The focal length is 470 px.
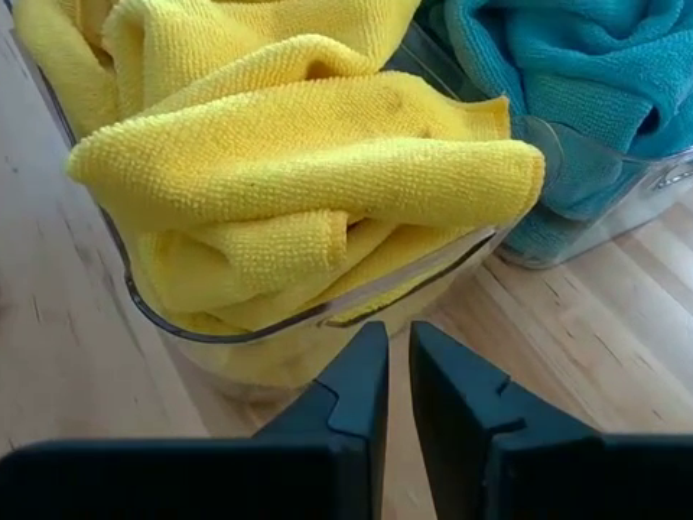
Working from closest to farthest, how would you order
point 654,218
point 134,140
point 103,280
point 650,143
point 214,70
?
point 134,140 → point 214,70 → point 650,143 → point 103,280 → point 654,218

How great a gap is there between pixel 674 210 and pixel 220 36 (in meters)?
0.328

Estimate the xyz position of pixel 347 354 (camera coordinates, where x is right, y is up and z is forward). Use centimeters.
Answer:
(0.0, -1.7, 8.6)

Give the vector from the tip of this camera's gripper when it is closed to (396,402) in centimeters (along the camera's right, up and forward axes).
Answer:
(1.1, -5.1, 12.5)

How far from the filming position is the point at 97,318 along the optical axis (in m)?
0.245

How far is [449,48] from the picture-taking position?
25.6 cm

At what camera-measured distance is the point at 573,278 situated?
0.290 meters

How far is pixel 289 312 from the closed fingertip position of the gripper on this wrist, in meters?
0.050

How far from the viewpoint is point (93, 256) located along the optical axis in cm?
26.4

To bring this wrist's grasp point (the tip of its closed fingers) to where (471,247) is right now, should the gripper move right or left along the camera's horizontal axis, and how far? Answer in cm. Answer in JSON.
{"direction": "right", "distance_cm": 3.4}

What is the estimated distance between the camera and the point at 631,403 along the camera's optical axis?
0.249 m

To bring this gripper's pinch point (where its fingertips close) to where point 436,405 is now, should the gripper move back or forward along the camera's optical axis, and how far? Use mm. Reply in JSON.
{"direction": "back", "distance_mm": 26}

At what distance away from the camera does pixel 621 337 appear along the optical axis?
270 millimetres

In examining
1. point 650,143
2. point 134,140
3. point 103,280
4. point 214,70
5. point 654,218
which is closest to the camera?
point 134,140

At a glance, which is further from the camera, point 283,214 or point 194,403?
point 194,403

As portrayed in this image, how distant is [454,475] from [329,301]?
0.082m

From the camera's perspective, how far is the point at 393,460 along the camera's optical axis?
0.713ft

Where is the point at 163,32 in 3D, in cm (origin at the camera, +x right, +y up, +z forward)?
(-6.1, 7.6, 15.8)

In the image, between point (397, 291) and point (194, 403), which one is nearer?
point (397, 291)

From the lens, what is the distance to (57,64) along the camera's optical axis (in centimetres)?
20.2

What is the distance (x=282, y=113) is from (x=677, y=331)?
0.267 meters

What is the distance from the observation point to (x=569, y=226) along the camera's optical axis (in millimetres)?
258

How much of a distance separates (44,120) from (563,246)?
1.115 feet

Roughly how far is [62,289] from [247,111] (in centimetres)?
16.9

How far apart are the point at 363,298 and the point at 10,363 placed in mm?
185

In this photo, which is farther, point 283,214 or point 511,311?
point 511,311

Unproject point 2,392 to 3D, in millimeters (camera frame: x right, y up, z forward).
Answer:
(-160, -61, 220)
